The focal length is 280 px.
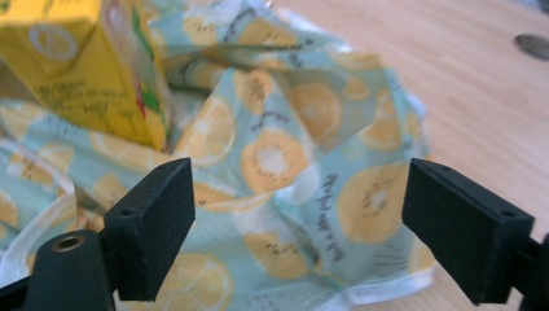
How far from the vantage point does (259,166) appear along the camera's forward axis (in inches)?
7.13

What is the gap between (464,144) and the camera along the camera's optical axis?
21.7cm

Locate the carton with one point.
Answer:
(83, 71)

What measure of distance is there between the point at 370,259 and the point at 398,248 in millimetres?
14

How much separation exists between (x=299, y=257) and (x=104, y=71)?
125 mm

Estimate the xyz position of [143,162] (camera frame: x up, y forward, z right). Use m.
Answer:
(-0.004, 0.143, -0.067)

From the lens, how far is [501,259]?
0.205ft

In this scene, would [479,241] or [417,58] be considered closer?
[479,241]

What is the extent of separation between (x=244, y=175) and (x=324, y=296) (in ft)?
0.268

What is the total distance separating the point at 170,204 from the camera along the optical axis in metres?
0.079

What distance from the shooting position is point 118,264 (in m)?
0.063

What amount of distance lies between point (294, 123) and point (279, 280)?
101 mm

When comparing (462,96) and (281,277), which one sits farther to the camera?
(462,96)

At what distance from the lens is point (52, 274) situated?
50mm

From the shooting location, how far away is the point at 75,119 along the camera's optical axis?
13.8cm

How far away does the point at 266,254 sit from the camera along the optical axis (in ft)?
0.470

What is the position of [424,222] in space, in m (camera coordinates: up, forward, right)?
(-0.020, 0.085, 0.045)

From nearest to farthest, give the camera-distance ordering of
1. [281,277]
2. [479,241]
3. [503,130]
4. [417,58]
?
[479,241]
[281,277]
[503,130]
[417,58]
